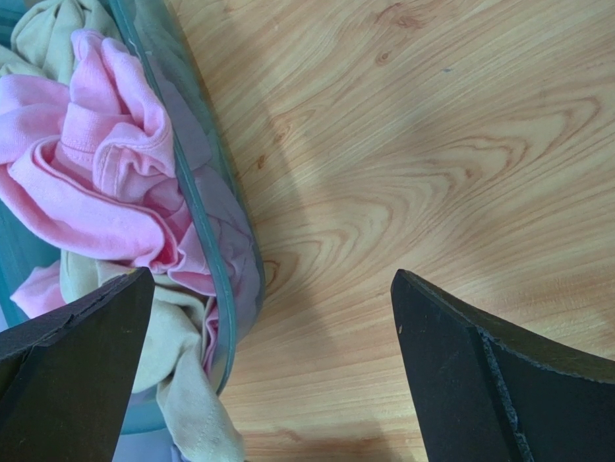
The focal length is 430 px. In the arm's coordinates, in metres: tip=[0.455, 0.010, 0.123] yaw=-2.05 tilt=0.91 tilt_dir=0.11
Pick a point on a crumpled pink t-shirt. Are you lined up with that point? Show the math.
Crumpled pink t-shirt: at (74, 175)
Spot straight below the gripper: (389, 238)
Offset right in the image: about -0.106 m
Offset up in the image: about 0.035 m
Image right, in the arm's axes = (cos(yaw), sin(yaw)) = (cos(-2.05), sin(-2.05)) = (-0.461, -0.887)
Image up, in the arm's axes = (-sin(yaw), cos(yaw)) = (0.887, -0.461)
Move = offset right * image right + offset up * image up = -0.106 * (-0.461, -0.887) + 0.035 * (0.887, -0.461) = (0.080, 0.078) m
Target = tip + move = (0.455, 0.010) + (0.080, 0.078) = (0.535, 0.088) m
Distance to move = sqrt(0.080^2 + 0.078^2) = 0.112 m
Lined up (within 0.02 m)? 0.112 >= 0.02, so no
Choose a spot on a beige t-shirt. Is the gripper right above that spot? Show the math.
Beige t-shirt: at (50, 31)
Spot straight below the gripper: (389, 238)
Offset right in the image: about -0.260 m
Offset up in the image: about 0.140 m
Image right, in the arm's axes = (cos(yaw), sin(yaw)) = (cos(-2.05), sin(-2.05)) = (-0.461, -0.887)
Image up, in the arm's axes = (-sin(yaw), cos(yaw)) = (0.887, -0.461)
Move = offset right * image right + offset up * image up = -0.260 * (-0.461, -0.887) + 0.140 * (0.887, -0.461) = (0.244, 0.166) m
Target = tip + move = (0.455, 0.010) + (0.244, 0.166) = (0.699, 0.176) m
Distance to move = sqrt(0.244^2 + 0.166^2) = 0.295 m
Lined up (within 0.02 m)? 0.295 >= 0.02, so no
